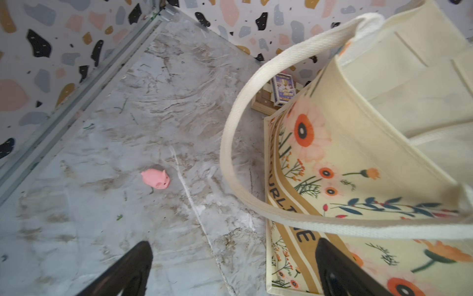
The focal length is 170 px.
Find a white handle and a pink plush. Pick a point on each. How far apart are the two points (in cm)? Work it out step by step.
White handle: at (312, 44), depth ≈ 15.2 cm
Pink plush: at (156, 179), depth ≈ 28.7 cm
Difference in the image plane ≈ 24.6 cm
Depth difference = 28.7 - 15.2 = 13.5 cm
Distance = sqrt(difference in the image plane^2 + depth difference^2) = sqrt(24.6^2 + 13.5^2) = 28.1 cm
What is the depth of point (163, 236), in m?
0.285
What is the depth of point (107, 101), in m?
0.326
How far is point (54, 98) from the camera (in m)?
0.320
